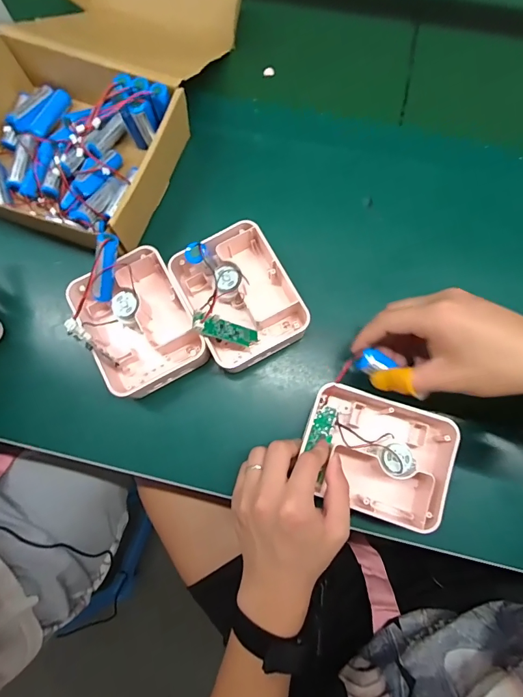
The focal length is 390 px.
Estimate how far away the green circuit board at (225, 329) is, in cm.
37.5
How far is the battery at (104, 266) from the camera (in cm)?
37.2
